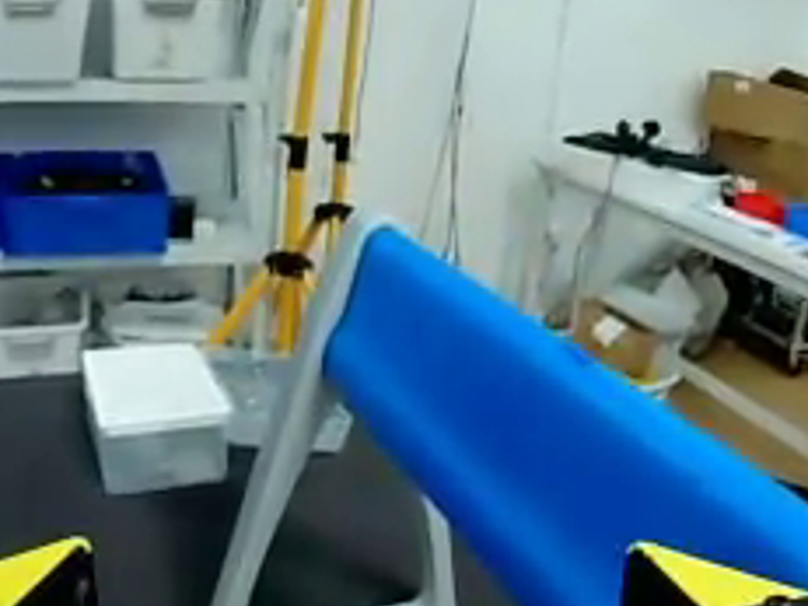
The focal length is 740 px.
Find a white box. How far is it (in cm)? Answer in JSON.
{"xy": [159, 411], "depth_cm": 54.1}
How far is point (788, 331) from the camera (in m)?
2.798
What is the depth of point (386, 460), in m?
0.618
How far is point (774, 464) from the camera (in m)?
2.103
